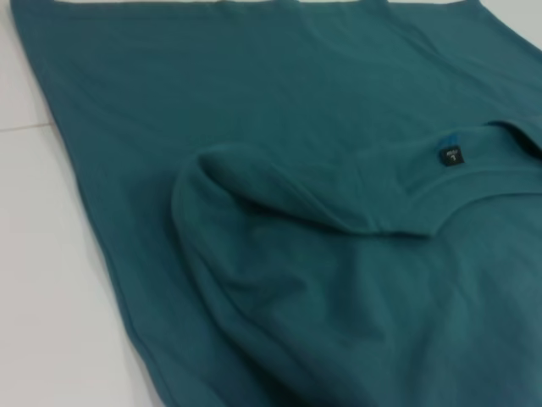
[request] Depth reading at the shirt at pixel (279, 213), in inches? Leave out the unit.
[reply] 13.8
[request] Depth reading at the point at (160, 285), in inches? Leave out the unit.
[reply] 12.1
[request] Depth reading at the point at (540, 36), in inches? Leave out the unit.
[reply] 27.2
